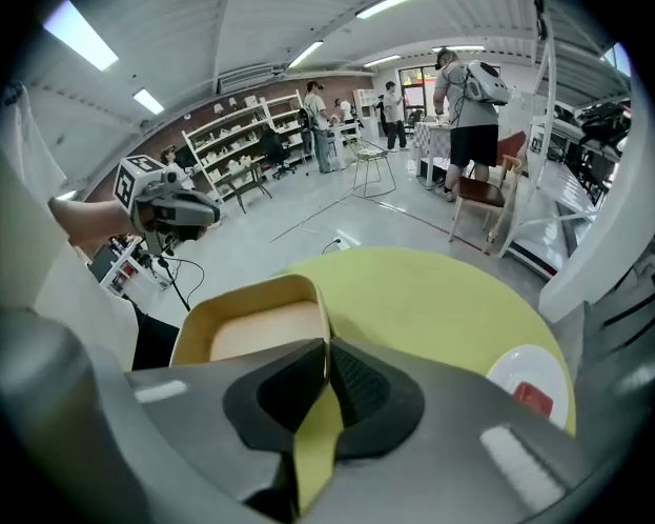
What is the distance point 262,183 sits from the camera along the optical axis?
11.518ft

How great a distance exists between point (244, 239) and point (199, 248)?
1070 millimetres

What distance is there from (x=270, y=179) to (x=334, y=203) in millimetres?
2602

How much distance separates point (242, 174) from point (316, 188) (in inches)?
47.78

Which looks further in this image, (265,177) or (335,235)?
(265,177)

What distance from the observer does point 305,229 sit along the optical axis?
170.9 centimetres

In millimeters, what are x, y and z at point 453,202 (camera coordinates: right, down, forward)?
(1384, -646, 1405)

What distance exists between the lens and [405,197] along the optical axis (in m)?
1.666

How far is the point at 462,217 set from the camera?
122.9 cm

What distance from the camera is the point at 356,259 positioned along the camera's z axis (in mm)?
265

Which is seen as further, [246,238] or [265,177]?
[265,177]

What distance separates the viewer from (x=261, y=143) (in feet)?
9.862

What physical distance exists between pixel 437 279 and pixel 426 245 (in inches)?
45.61

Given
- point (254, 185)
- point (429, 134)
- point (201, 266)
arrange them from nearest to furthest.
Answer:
point (429, 134) < point (201, 266) < point (254, 185)

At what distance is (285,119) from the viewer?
3242mm

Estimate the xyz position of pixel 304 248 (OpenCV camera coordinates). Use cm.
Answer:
(-22.2, -12.6, 150.1)

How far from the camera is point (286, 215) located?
205.2cm
